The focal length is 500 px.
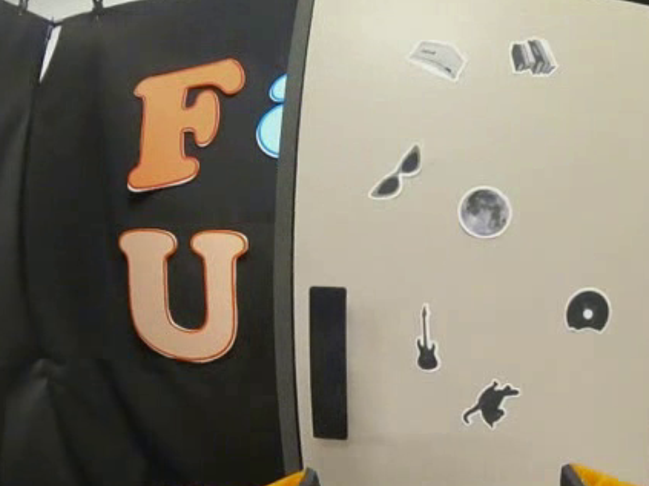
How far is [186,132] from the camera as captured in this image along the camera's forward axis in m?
1.02

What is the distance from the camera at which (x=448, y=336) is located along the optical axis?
38.9 centimetres

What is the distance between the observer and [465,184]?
392 millimetres

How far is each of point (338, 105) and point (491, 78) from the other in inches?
5.23

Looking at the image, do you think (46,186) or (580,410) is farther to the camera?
(46,186)

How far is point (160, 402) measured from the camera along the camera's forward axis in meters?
1.00

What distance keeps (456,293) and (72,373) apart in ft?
3.20

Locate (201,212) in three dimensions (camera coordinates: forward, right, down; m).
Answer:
(0.997, -0.250, -0.072)

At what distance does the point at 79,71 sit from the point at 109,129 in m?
0.24

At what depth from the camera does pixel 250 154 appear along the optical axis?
984 mm

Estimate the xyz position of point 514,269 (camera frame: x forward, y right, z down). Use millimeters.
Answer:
(383, 152, 24)

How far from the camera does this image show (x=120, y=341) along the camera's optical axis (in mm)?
1018

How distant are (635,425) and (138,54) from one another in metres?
1.24

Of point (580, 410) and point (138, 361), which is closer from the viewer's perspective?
point (580, 410)

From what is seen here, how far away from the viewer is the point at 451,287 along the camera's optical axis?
1.280 feet

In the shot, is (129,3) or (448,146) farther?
(129,3)

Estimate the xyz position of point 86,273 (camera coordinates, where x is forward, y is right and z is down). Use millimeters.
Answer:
(1037, -538, 69)

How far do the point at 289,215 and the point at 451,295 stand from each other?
0.15 metres

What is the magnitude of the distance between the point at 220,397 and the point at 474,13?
897mm

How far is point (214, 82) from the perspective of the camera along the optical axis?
1018 millimetres

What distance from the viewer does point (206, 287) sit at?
98.3cm
